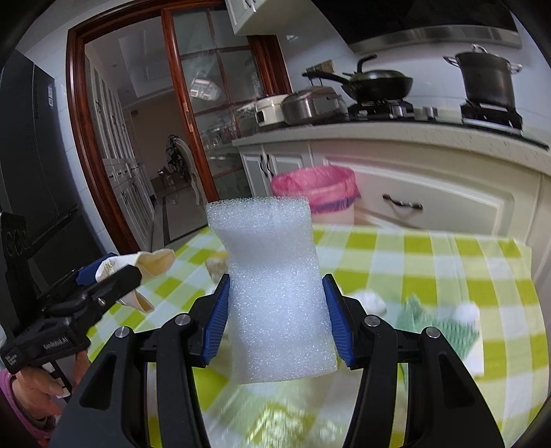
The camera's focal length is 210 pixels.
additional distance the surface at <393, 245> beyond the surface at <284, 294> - 246 millimeters
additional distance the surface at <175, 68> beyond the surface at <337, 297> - 947 millimeters
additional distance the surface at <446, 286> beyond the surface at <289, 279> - 125 millimeters
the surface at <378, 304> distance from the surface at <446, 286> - 123 millimeters
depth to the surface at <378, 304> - 239 millimeters
